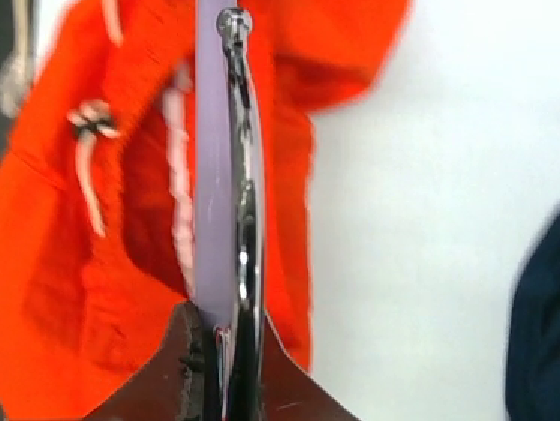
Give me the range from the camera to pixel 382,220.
Pixel 382,220 sits about 18.0in away.
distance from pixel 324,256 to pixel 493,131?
I get 7.1in.
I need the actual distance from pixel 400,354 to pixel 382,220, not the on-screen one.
Looks like 4.2in.
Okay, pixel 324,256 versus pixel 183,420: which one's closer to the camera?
Pixel 183,420 is closest.
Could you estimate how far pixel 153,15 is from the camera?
13.8in, roughly.
